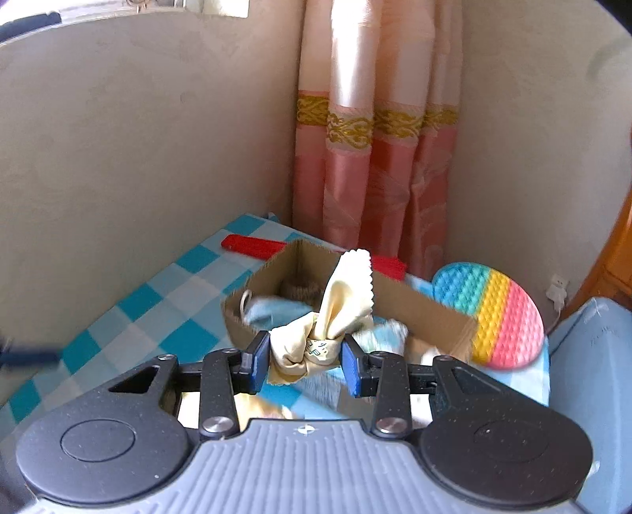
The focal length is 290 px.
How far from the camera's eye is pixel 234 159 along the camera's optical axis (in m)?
0.454

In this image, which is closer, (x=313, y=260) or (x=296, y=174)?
(x=313, y=260)

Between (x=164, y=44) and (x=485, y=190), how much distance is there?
0.991 metres

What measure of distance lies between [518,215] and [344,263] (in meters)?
1.013

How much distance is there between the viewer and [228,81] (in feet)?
1.186

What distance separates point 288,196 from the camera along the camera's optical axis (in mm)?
645

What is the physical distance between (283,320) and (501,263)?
100.7 cm

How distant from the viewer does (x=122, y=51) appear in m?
0.206

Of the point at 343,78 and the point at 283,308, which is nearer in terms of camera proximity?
the point at 283,308

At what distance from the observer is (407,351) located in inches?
12.16

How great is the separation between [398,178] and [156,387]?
0.547 meters

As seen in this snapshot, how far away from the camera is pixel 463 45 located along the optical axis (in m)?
0.612

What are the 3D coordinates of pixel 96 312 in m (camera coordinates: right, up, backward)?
(-0.283, -0.055, -0.321)

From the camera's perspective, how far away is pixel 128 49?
21.0 cm

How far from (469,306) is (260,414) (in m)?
0.314

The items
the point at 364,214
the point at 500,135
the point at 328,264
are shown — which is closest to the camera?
the point at 328,264

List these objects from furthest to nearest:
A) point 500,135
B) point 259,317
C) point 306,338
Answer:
1. point 500,135
2. point 259,317
3. point 306,338

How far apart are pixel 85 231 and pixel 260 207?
1.153ft

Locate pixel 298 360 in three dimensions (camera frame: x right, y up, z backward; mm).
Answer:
(-3, -40, -127)

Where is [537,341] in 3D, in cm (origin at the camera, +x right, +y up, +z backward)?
(32.6, -9.9, -31.1)

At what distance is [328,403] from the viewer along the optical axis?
0.252 m

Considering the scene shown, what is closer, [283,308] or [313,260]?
[283,308]

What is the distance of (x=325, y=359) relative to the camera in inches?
5.04
